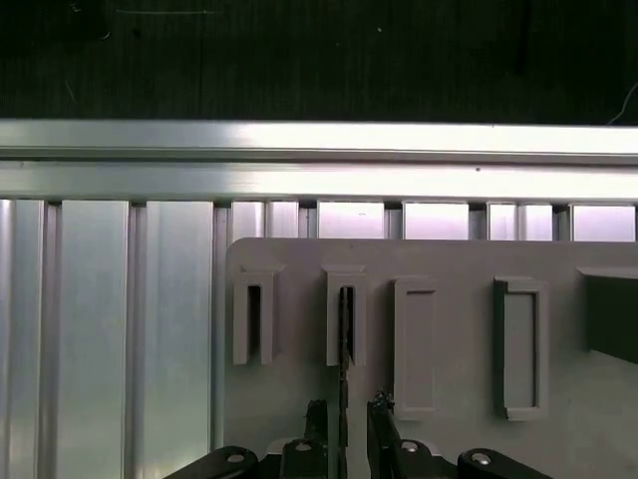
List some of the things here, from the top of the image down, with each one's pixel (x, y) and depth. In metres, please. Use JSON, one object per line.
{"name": "thin black blade", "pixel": [346, 294], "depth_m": 0.152}
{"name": "gray plastic slotted tray", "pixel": [500, 346], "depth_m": 0.170}

